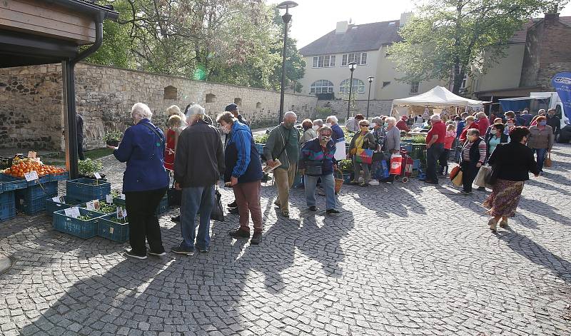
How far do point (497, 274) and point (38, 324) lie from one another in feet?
16.1

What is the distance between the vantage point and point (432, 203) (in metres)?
7.42

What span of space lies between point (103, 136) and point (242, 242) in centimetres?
978

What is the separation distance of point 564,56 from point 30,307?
118 ft

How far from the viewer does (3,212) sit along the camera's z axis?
4980mm

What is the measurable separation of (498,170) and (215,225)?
4.75 m

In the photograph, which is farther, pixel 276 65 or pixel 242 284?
pixel 276 65

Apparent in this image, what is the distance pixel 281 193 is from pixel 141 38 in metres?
14.6

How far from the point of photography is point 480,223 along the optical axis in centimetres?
616

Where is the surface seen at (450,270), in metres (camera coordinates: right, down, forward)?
(2.11, 1.30, 4.30)

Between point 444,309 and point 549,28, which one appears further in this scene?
point 549,28

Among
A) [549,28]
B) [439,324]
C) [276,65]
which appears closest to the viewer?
[439,324]

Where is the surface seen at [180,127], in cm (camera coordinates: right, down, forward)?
(-173, -67, 558)

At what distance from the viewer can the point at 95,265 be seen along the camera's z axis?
12.8 ft

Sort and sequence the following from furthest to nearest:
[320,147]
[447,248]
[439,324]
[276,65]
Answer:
[276,65]
[320,147]
[447,248]
[439,324]

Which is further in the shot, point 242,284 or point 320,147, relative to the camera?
point 320,147

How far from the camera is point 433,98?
16.9m

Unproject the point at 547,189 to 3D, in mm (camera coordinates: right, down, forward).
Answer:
(6847, 560, 8836)

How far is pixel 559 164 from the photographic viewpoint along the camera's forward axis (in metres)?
12.2

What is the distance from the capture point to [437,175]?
9547 millimetres

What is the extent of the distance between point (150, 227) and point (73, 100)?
296 centimetres

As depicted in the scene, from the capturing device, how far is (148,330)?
2.86 metres

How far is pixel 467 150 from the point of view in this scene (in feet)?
25.6
